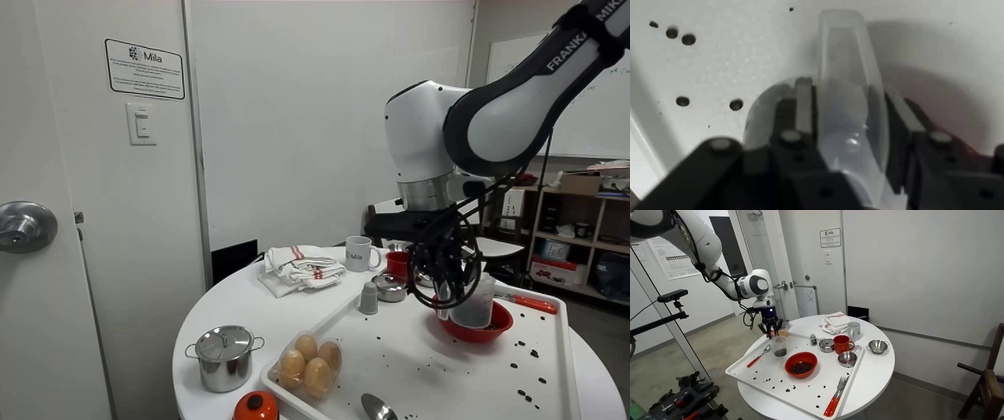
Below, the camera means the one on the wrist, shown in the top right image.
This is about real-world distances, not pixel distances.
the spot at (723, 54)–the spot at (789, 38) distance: 0.052 meters.
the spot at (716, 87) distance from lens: 0.361 meters.
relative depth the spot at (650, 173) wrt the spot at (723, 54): 0.094 meters.
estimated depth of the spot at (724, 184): 0.109 meters.
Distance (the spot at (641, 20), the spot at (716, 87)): 0.078 meters.
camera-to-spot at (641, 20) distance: 0.328 meters.
